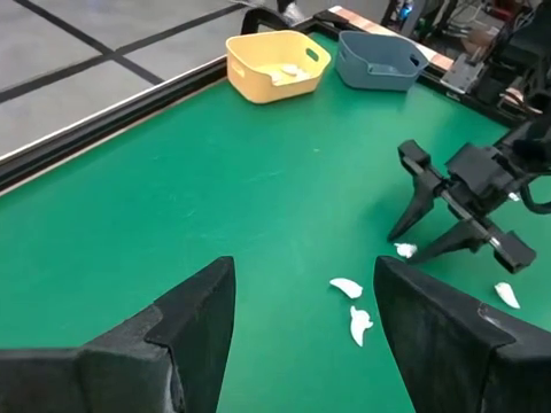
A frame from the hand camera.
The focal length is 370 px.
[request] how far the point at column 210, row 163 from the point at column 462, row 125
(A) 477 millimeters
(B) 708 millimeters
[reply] A
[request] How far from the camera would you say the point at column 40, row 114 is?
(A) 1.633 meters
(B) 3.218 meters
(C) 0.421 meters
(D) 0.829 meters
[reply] A
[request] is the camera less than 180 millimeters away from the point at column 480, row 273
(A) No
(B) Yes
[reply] A
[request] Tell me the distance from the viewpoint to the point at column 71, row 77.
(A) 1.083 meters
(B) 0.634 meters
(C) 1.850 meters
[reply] C
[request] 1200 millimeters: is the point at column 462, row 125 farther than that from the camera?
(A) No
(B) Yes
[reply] A
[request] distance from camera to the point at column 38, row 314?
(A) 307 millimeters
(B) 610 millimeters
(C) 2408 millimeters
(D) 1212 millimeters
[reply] A
